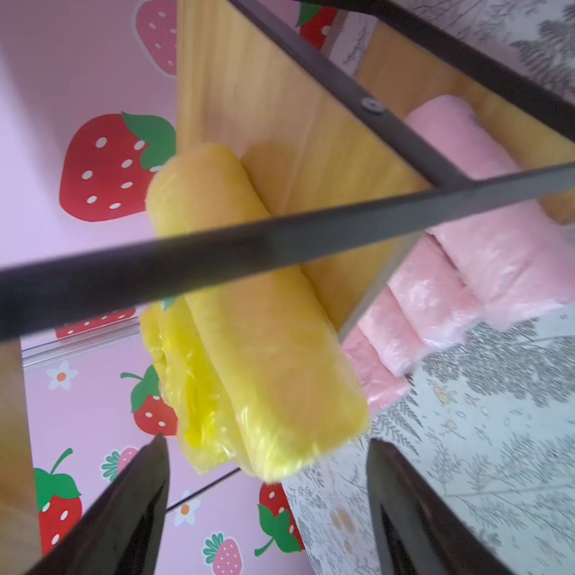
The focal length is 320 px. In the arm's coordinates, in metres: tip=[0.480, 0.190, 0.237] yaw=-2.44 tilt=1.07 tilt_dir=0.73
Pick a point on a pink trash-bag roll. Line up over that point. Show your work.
Pink trash-bag roll: at (517, 262)
Where the gripper would land: (367, 410)
Error right in the image ≈ -0.023 m (measured in the arm's xy plane; from this camera angle, the point appears right of the landing spot)
Error up in the image ≈ 0.017 m
Image right, in the arm's axes = (cos(yaw), sin(yaw)) = (cos(-2.44), sin(-2.44)) = (-0.764, -0.645)
Image up, in the arm's axes = (-sin(yaw), cos(yaw)) = (0.645, -0.764)
Move = error right · image right + error up · image up = -0.023 · (-0.764, -0.645) + 0.017 · (0.645, -0.764) = (0.029, 0.002) m
Target = tip + move = (0.480, 0.190) + (0.029, 0.002) = (0.509, 0.192) m
Distance to move = √(0.029² + 0.002²) = 0.029 m
Already lined up (within 0.02 m)? 0.029 ≥ 0.02, so no
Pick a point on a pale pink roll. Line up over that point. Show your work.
Pale pink roll: at (441, 308)
Where the gripper would land: (367, 410)
Error right in the image ≈ -0.056 m (measured in the arm's xy plane; from this camera angle, the point appears right of the landing spot)
Error up in the image ≈ -0.029 m (measured in the arm's xy plane; from this camera angle, the point appears above the landing spot)
Image right, in the arm's axes = (cos(yaw), sin(yaw)) = (cos(-2.44), sin(-2.44)) = (-0.764, -0.645)
Image up, in the arm's axes = (-sin(yaw), cos(yaw)) = (0.645, -0.764)
Move = error right · image right + error up · image up = -0.056 · (-0.764, -0.645) + (-0.029) · (0.645, -0.764) = (0.024, 0.058) m
Target = tip + move = (0.480, 0.190) + (0.024, 0.058) = (0.504, 0.248) m
Distance to move = √(0.024² + 0.058²) = 0.063 m
Already lined up (within 0.02 m)? 0.063 ≥ 0.02, so no
